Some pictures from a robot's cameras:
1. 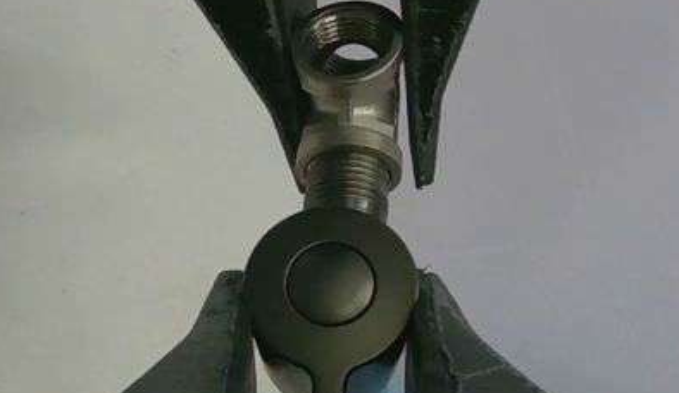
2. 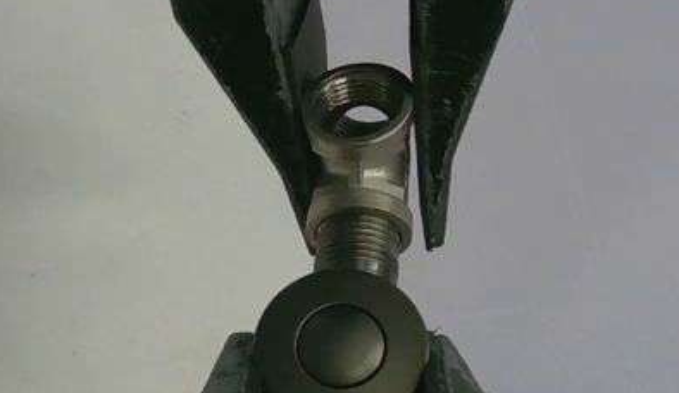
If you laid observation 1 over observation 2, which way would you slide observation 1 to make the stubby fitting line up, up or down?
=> Down
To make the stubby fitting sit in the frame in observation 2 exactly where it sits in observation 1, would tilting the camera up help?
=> No
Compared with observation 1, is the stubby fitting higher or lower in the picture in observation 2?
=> Lower
